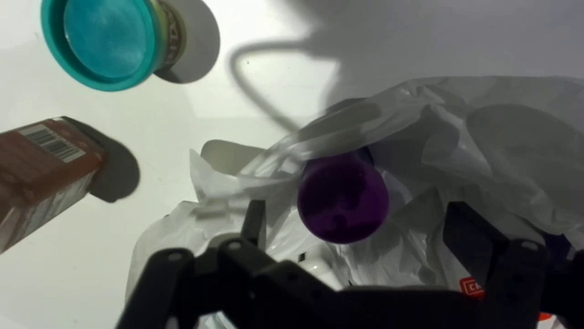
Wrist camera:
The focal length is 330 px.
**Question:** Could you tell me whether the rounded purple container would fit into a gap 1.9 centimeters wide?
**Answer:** No.

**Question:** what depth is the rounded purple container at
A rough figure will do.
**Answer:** 16 centimeters.

